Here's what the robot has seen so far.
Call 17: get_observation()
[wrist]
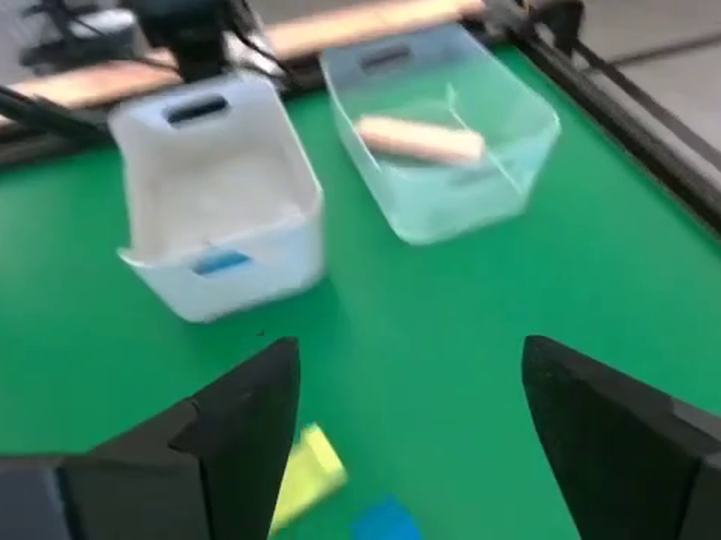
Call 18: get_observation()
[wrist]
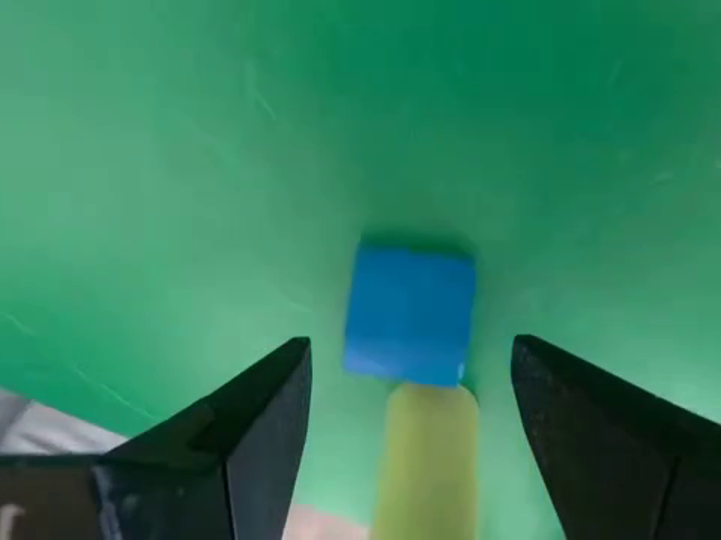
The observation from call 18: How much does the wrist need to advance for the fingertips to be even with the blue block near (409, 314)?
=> Around 0.012 m.
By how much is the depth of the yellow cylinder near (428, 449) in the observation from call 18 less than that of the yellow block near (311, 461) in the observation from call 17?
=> 0.146 m.
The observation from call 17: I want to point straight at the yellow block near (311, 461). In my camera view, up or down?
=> Down.
